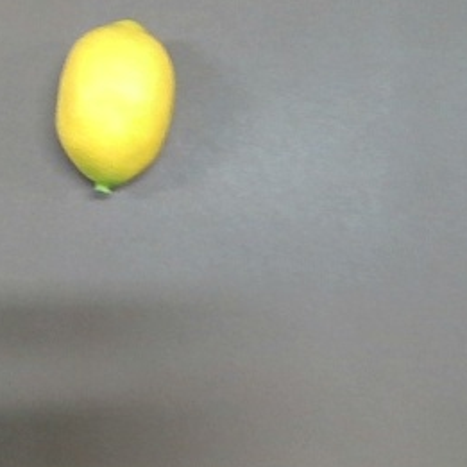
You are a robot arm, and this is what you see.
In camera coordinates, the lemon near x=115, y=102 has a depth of 14in.
